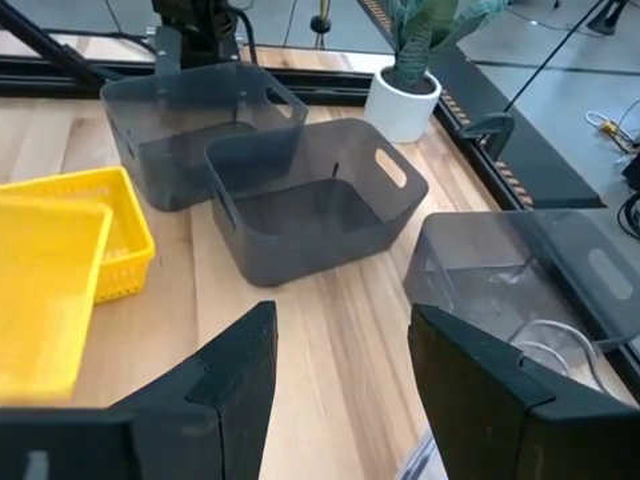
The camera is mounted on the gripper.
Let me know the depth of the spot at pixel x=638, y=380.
~40.8 centimeters.
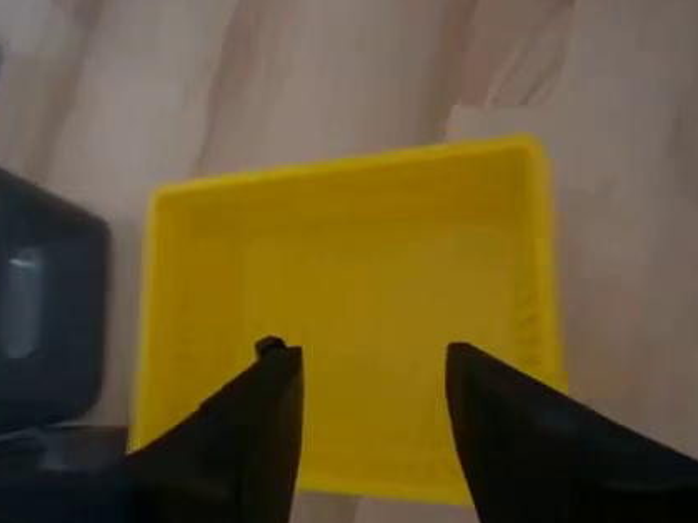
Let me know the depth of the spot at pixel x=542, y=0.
~26.6 centimeters.
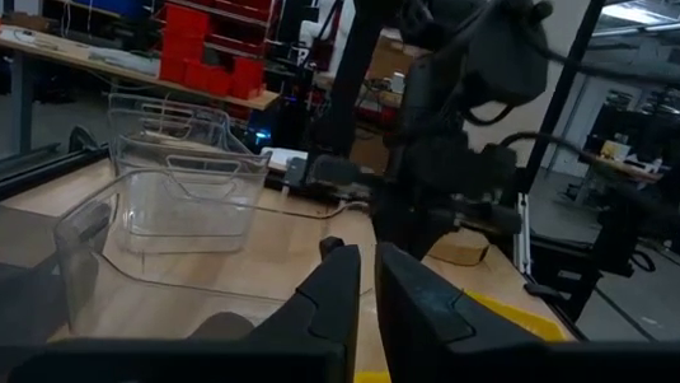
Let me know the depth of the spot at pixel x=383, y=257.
~9.6 centimeters.
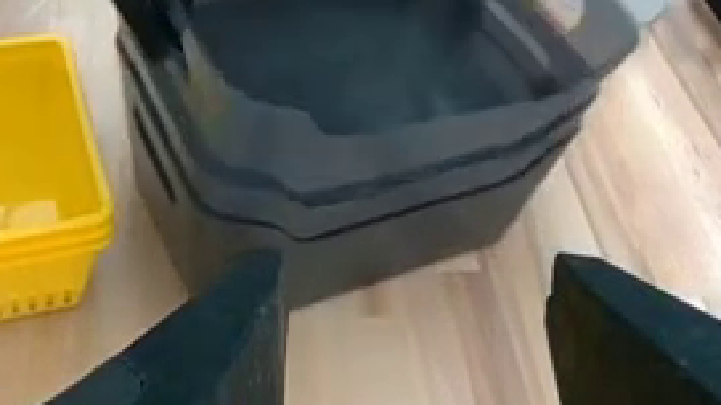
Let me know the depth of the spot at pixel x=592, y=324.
~9.3 centimeters.
